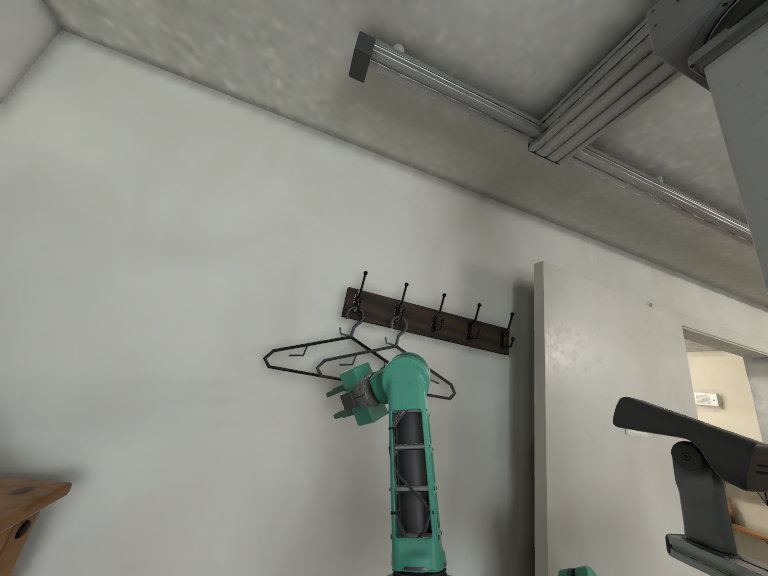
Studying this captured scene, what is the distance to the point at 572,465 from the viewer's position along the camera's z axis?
32.11 inches

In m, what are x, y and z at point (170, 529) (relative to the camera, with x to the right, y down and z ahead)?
(-0.459, 0.520, 0.619)

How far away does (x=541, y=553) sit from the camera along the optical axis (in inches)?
28.69

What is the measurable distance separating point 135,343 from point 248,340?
24.5 centimetres

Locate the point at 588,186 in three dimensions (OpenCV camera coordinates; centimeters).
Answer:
(73.7, -36.6, 103.7)

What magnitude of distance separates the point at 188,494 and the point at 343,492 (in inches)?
13.89

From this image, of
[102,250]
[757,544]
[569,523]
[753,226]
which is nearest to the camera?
[753,226]

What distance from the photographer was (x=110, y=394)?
646mm

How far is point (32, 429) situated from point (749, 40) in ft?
4.573

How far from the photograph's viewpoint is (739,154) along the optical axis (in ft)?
1.231

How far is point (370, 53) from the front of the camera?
644 mm

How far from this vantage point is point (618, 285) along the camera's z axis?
1.297m

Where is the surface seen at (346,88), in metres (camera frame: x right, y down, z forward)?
(-0.110, -0.583, 0.842)

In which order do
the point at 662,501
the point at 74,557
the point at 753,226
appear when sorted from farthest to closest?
1. the point at 662,501
2. the point at 74,557
3. the point at 753,226

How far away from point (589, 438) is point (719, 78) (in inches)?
35.08

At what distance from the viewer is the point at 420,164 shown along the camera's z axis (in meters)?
1.072

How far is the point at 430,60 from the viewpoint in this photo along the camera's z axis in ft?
2.408

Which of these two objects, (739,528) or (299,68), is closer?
(299,68)

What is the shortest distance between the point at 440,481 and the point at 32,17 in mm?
1647

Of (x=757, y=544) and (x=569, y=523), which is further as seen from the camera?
(x=757, y=544)

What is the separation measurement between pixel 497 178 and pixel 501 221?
0.580 ft

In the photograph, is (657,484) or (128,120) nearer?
(128,120)

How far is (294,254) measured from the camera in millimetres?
862
